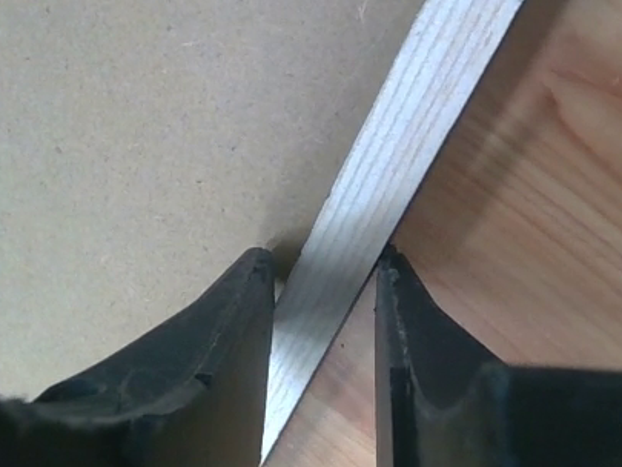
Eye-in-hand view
distance camera the point at x=99, y=226
I need it in inches.
roughly 6.9 inches
Camera distance of the point at x=275, y=152? I need it in inches.
roughly 5.9 inches
Guess how far the point at x=618, y=165 is from the lens. I need it in inches.
roughly 5.0 inches
What's the distance from my viewpoint to the point at x=301, y=80? I need it in inches.
roughly 5.5 inches
